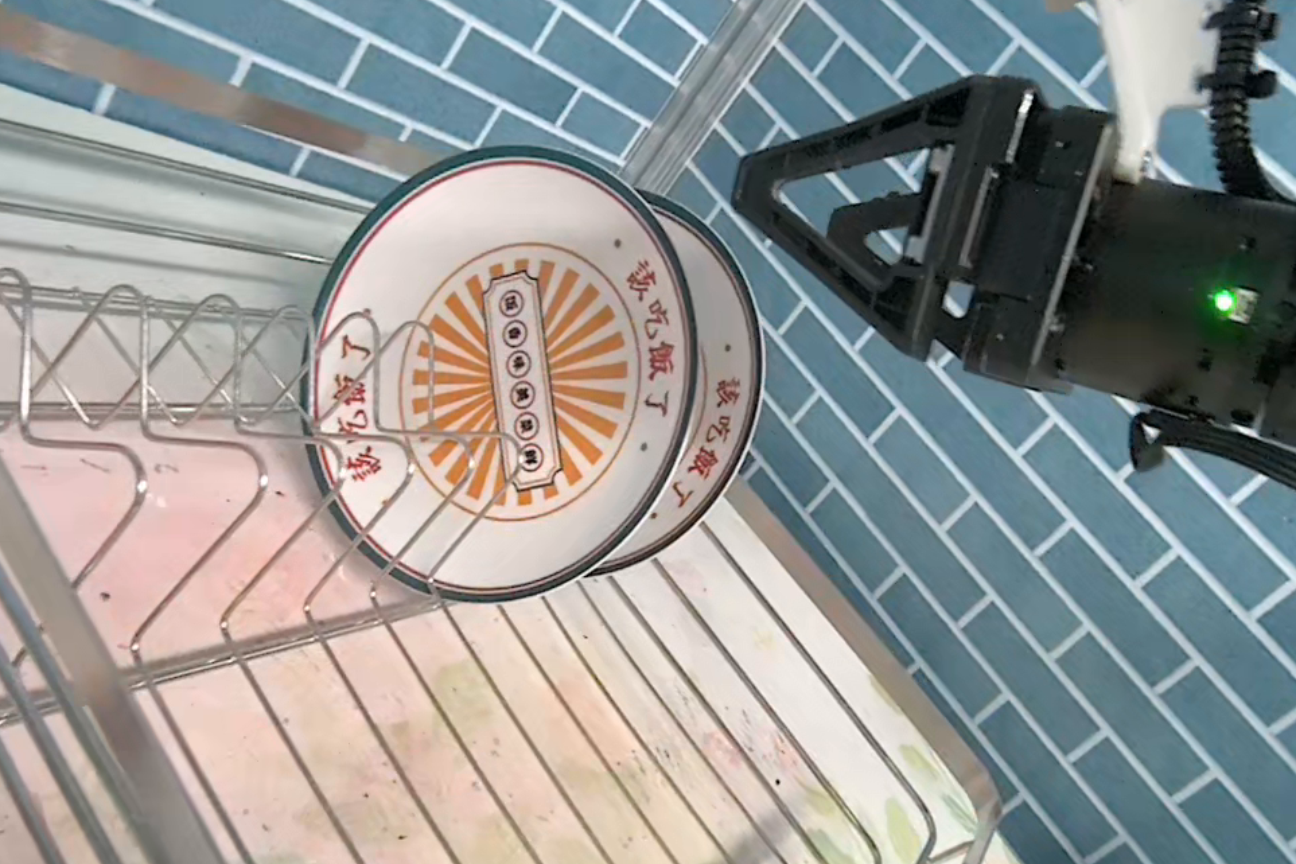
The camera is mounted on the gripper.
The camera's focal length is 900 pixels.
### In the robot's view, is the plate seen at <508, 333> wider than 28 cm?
no

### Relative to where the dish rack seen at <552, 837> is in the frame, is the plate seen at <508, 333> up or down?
up

